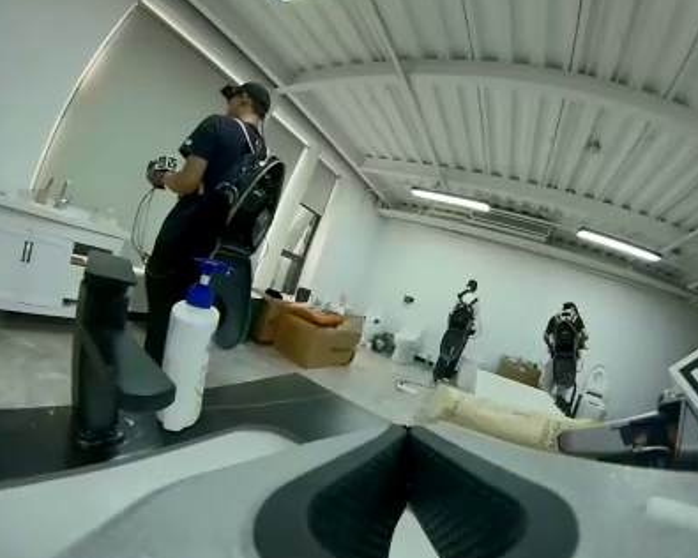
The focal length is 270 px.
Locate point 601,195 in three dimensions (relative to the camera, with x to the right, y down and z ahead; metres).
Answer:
(2.942, -1.087, 2.256)

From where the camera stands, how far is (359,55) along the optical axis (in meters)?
2.151

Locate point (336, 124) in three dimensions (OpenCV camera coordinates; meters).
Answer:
(-0.232, -2.135, 3.497)

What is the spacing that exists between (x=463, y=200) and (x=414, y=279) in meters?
1.774

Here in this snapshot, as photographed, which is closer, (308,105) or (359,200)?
(308,105)

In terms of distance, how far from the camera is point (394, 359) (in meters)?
4.229

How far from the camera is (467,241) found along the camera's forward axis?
4.401 m

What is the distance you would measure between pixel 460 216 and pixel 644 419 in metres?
4.701

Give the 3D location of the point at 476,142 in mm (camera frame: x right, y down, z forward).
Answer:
(1399, -1619, 2680)

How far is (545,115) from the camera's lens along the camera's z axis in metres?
1.804

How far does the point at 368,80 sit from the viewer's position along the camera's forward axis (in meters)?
2.179

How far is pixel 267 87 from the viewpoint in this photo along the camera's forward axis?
2779 mm

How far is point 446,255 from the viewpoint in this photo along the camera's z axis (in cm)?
454.0

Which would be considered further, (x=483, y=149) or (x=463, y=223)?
(x=463, y=223)

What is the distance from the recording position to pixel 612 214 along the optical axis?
224.7cm

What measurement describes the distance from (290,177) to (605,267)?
496.2 centimetres

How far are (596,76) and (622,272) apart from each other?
333.3cm

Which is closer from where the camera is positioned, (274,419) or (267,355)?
(274,419)

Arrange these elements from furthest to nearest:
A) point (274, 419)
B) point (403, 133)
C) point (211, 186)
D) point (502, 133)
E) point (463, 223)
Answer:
point (463, 223), point (403, 133), point (502, 133), point (211, 186), point (274, 419)

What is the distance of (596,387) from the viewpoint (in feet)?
9.448

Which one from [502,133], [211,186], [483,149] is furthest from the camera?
[483,149]

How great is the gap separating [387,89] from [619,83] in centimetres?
211.5

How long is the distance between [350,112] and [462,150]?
1.481m
